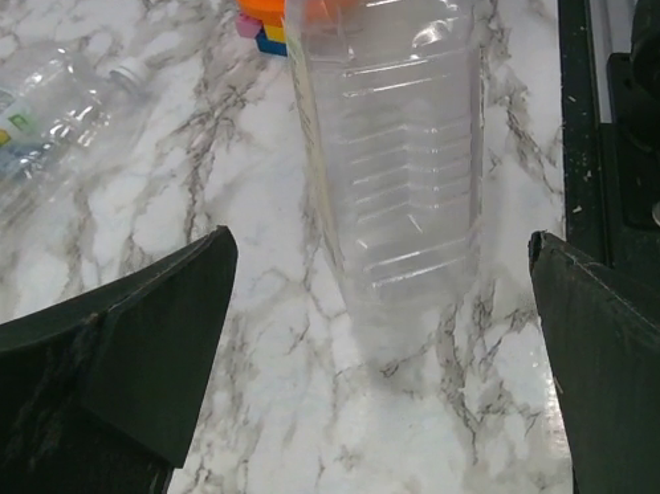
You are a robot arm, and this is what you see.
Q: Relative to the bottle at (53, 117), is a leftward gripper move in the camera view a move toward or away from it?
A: toward
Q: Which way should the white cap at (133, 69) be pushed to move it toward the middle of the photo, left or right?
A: right
